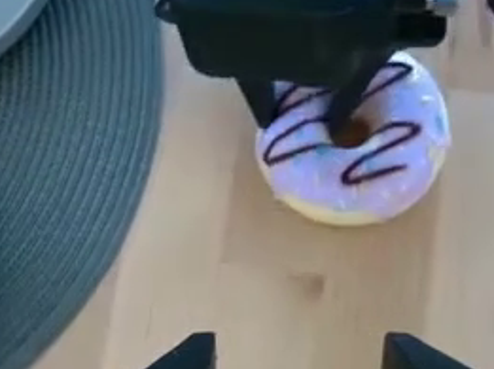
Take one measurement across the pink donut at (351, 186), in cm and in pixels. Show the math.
Real span ≈ 8.1 cm
Edge pixels: (262, 169), (447, 122)
Span in the image = √((447 − 262)² + (169 − 122)²) = 191 px
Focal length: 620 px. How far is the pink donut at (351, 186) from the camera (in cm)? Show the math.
Distance from the camera = focal length × real span ÷ span in the image = 620 × 8.1 ÷ 191 = 26.3 cm
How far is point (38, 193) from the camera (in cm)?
29.4
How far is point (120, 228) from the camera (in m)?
0.289
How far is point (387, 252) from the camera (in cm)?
27.9
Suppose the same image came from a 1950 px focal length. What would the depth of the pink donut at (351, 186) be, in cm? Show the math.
Distance from the camera = focal length × real span ÷ span in the image = 1950 × 8.1 ÷ 191 = 82.7 cm
